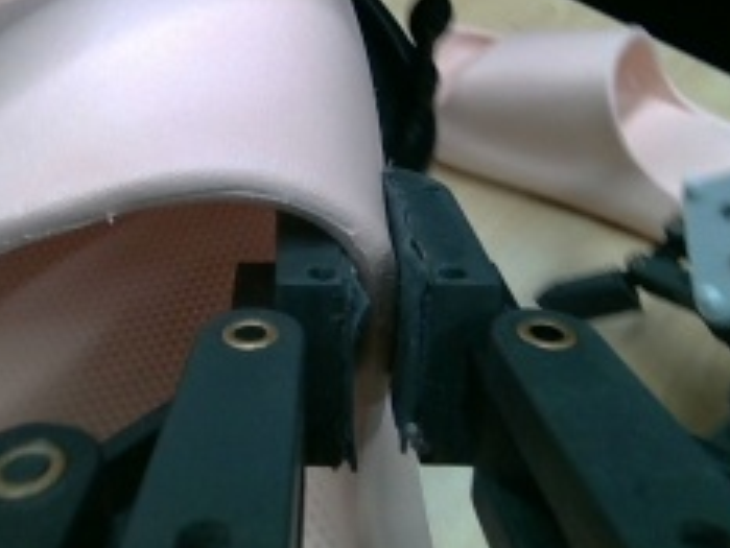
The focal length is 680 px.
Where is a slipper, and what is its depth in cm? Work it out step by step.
Location: (568, 120)
Endpoints: (573, 207), (637, 30)
Apparent size = √((637 - 573)² + (207 - 30)²) = 188 px
True size ≈ 9.6 cm
Depth = focal length × true size / apparent size = 680 × 9.6 / 188 = 34.7 cm
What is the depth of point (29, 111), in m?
0.095
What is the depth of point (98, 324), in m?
0.141
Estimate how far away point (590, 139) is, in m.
0.341
